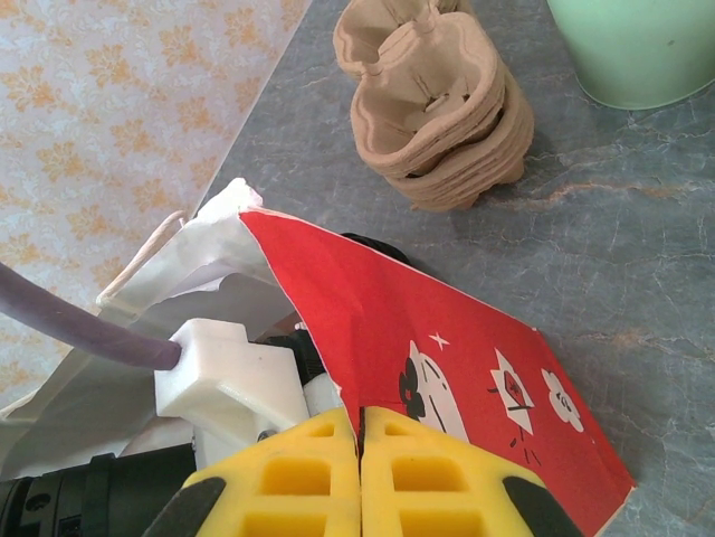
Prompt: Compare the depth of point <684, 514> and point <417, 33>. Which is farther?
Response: point <417, 33>

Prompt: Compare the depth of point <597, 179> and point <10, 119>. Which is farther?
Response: point <10, 119>

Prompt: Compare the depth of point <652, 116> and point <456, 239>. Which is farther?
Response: point <456, 239>

